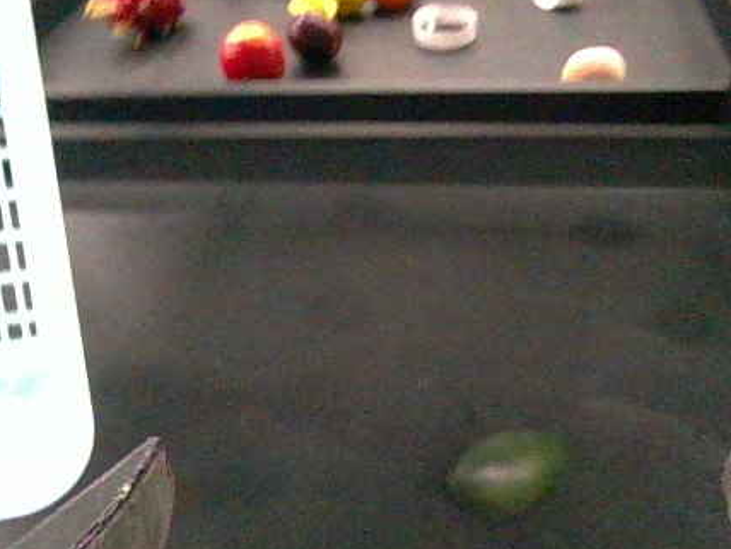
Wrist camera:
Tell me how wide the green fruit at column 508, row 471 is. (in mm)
78 mm.
